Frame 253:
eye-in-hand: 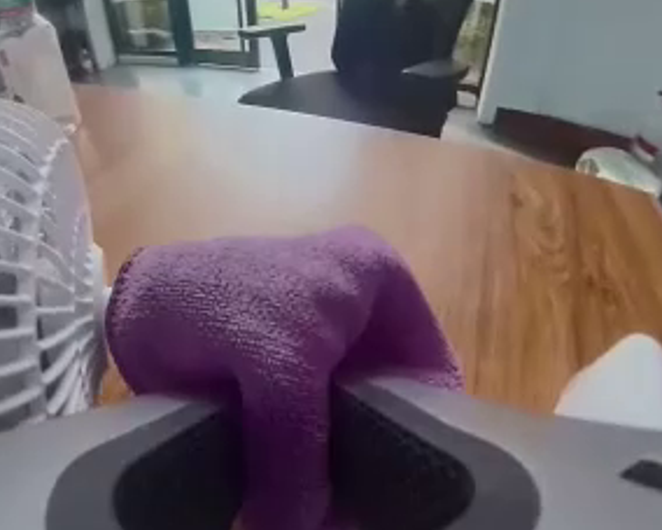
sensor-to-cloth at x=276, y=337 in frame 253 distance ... 9.0cm.
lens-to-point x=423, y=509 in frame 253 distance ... 7.0cm.
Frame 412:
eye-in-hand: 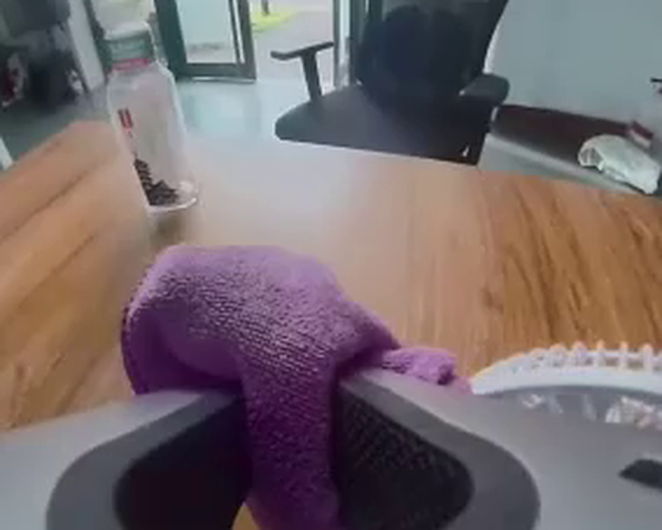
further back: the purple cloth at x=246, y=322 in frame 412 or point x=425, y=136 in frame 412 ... Point x=425, y=136 in frame 412.
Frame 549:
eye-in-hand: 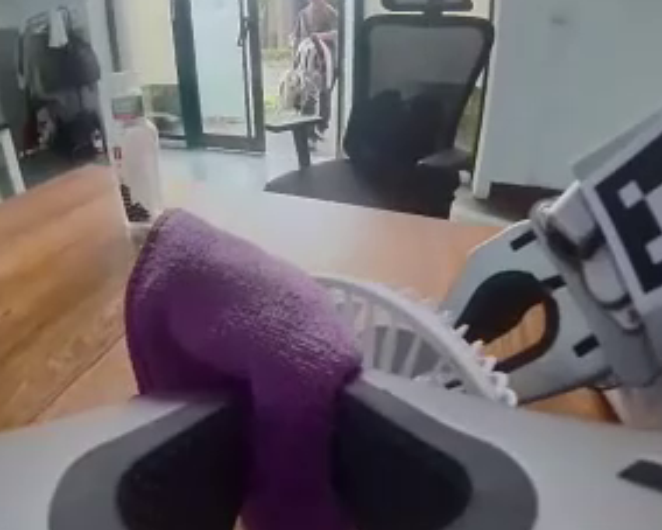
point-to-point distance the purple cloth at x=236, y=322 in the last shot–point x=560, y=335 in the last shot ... 16.1cm.
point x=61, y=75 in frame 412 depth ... 241.9cm.
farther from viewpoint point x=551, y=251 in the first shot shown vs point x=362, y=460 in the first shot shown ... Point x=551, y=251 in the first shot shown.
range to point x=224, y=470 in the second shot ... 8.6cm.
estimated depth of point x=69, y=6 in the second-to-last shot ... 206.0cm.
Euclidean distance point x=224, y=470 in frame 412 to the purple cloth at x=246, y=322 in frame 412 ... 4.0cm.
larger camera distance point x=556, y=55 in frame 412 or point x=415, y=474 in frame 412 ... Point x=556, y=55 in frame 412.
